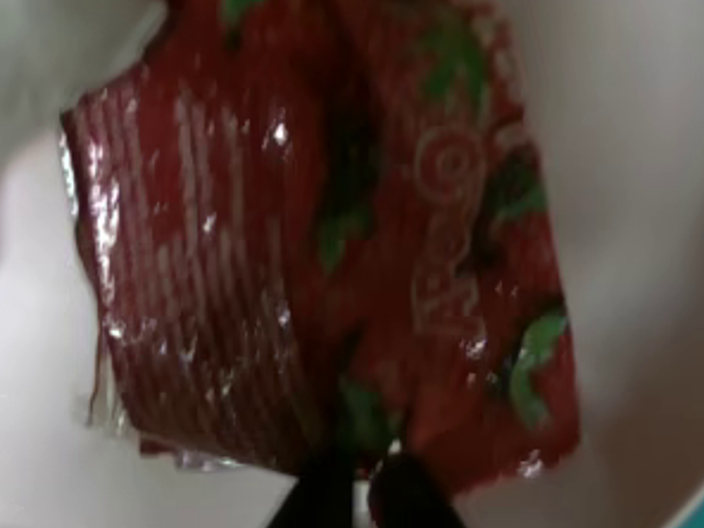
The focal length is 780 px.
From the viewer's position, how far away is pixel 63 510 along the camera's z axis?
13.1cm

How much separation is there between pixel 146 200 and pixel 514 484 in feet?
0.205

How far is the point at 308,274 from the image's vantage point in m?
0.091

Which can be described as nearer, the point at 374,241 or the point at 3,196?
the point at 374,241

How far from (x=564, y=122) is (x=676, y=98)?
1.4 cm

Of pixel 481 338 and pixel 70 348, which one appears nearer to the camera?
pixel 481 338

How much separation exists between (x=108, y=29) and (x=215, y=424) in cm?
4.9

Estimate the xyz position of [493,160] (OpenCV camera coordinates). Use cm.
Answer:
(1.7, -1.2, 9.0)

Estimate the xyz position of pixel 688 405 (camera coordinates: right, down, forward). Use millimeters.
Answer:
(42, 18, 96)

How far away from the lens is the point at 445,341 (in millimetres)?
95

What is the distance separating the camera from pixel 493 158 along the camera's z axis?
0.296 feet

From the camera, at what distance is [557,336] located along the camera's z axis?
9.8 cm

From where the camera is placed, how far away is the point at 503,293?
0.095 metres

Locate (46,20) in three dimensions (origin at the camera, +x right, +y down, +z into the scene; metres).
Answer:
(-0.033, -0.026, 0.082)

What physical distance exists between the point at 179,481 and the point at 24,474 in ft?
0.086

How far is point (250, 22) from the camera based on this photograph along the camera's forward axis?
8.4cm

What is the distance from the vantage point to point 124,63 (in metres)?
0.085

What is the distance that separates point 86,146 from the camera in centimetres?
9.0

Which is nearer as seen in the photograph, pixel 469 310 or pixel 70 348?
pixel 469 310

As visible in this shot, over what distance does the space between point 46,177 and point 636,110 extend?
8.2 cm

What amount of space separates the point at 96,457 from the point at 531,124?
0.085 m
